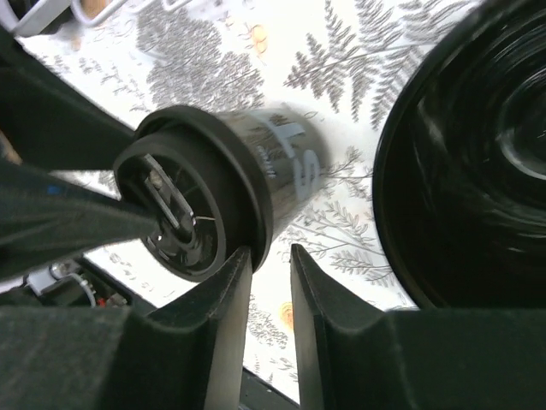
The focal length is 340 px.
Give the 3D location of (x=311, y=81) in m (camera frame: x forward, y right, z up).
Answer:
(0.204, 0.023, 0.074)

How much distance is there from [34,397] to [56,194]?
0.12 meters

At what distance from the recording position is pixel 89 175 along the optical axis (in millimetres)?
406

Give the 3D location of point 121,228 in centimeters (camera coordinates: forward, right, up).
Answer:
(15.5, -7.0, -1.1)

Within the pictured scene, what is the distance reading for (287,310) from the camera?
0.957 feet

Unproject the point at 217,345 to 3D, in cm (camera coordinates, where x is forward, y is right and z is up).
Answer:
(6.2, -1.0, -2.6)

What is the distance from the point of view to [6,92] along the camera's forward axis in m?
0.15

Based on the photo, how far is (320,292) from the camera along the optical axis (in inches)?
3.59

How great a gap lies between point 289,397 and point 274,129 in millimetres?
286

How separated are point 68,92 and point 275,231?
0.12 metres

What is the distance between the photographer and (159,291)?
1.346 feet

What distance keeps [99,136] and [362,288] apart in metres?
0.19

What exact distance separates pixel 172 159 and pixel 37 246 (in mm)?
72

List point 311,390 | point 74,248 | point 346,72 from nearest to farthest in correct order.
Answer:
point 311,390
point 74,248
point 346,72

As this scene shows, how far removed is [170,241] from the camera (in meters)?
0.17

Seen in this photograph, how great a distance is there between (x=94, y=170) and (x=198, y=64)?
0.368 feet

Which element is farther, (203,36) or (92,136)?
(203,36)

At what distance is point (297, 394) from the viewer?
329 millimetres

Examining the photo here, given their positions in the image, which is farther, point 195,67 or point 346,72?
point 195,67

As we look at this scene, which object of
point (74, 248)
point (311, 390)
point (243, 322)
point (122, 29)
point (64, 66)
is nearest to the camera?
point (311, 390)

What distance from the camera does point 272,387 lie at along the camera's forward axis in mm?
350

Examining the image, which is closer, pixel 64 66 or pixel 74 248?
pixel 74 248

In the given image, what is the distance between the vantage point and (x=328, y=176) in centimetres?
22.1
